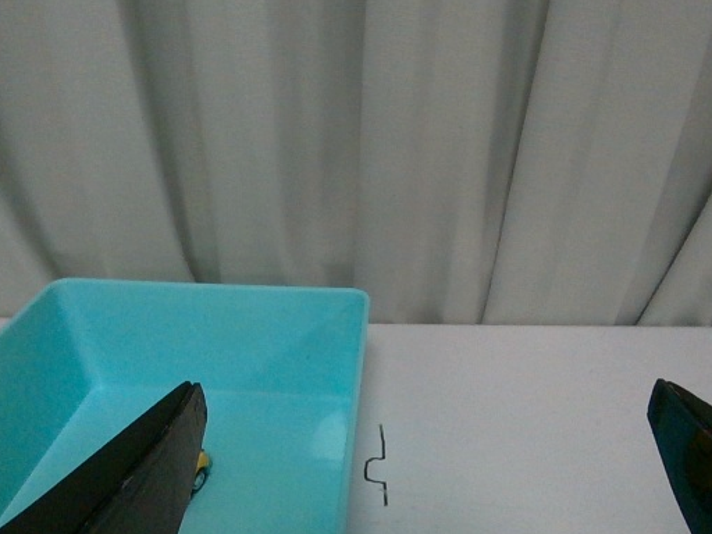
the open turquoise plastic bin at (287, 345) camera distance - 43.6 cm
the white worktop at (549, 415) camera distance - 45.0 cm
the pale grey pleated curtain at (383, 110) camera distance - 42.3 cm
the spot at (444, 74) camera distance - 40.9 cm
